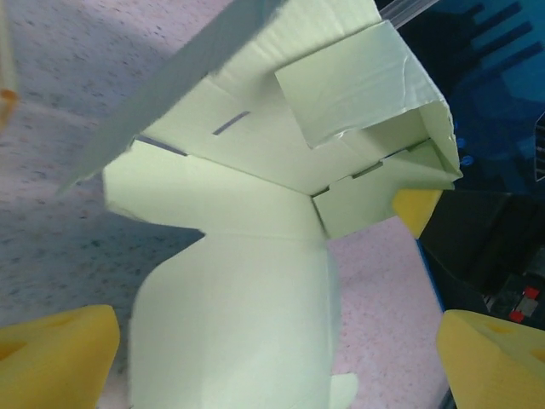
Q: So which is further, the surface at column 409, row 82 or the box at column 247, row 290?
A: the box at column 247, row 290
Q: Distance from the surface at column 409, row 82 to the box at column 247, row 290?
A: approximately 13.1 centimeters
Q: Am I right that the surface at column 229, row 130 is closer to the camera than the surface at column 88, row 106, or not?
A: yes
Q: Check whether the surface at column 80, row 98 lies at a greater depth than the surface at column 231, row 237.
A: yes
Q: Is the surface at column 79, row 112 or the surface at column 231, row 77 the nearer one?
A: the surface at column 231, row 77
